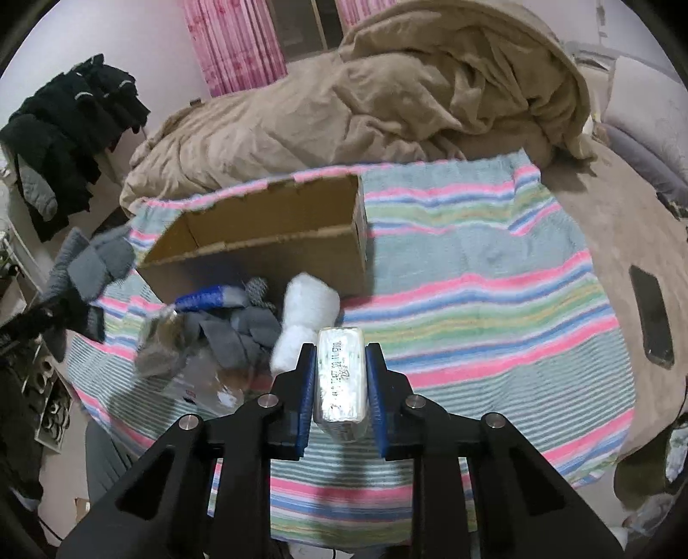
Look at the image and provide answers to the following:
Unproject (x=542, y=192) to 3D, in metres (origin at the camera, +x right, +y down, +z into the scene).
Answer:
(0.286, -0.127, 0.279)

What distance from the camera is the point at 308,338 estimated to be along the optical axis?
186 mm

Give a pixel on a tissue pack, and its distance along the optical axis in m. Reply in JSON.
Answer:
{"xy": [339, 379], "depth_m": 0.107}

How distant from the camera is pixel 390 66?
13.16 inches

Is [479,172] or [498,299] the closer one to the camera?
[498,299]

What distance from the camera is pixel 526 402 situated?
5.85 inches

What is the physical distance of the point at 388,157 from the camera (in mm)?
405

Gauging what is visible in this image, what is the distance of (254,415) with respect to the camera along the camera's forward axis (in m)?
0.071

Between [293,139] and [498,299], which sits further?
[293,139]

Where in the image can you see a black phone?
[651,313]

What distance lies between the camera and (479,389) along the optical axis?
17.2cm

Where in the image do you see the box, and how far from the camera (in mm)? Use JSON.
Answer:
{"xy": [267, 240], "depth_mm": 199}

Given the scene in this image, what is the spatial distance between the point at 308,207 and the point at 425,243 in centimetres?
14.1

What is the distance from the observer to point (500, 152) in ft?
1.243

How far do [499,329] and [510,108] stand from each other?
399 millimetres

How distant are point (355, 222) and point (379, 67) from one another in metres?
0.362

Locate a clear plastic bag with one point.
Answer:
[188,369]

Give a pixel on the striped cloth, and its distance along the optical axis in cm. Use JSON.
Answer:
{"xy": [473, 280], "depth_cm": 22.1}

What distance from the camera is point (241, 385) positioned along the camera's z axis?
17.5 centimetres

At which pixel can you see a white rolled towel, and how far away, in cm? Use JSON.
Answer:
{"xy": [305, 318], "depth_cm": 19.4}

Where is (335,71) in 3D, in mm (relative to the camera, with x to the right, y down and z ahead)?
(-8, -394, 381)

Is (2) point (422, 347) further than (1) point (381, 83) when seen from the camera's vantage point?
No

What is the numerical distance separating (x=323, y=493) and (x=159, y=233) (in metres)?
0.528
